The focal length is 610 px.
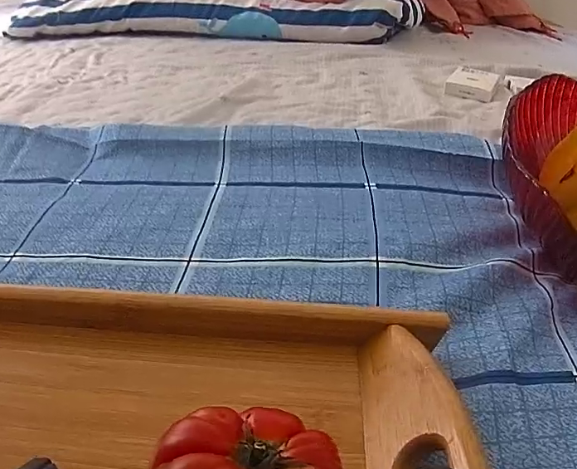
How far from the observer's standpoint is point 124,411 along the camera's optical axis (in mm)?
240

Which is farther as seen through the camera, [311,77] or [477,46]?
[477,46]

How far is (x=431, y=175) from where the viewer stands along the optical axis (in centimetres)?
47.0

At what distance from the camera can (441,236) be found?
384 mm

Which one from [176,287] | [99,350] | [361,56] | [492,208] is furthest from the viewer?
[361,56]

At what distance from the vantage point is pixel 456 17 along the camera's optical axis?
3.732 feet

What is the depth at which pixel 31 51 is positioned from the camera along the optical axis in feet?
2.939

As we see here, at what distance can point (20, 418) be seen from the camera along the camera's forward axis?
0.231 m

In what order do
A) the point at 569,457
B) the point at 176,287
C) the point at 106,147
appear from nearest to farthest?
the point at 569,457 → the point at 176,287 → the point at 106,147

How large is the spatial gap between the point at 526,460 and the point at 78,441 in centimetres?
18.3

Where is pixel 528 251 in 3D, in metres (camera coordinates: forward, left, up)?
(0.384, -0.157, -0.008)

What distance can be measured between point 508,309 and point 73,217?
0.272m

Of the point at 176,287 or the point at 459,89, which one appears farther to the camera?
the point at 459,89

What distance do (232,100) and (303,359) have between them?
16.55 inches

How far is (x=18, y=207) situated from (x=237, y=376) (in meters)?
0.222

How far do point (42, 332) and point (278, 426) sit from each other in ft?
0.478

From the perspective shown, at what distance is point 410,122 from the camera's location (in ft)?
1.970

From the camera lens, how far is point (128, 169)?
1.502ft

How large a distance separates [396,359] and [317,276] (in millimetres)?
95

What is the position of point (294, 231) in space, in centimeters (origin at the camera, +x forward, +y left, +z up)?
(38.3, -0.4, 0.2)

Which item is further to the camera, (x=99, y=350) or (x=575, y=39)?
(x=575, y=39)

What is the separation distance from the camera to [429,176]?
469mm

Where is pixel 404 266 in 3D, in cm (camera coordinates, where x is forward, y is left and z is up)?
(35.6, -6.8, -1.7)
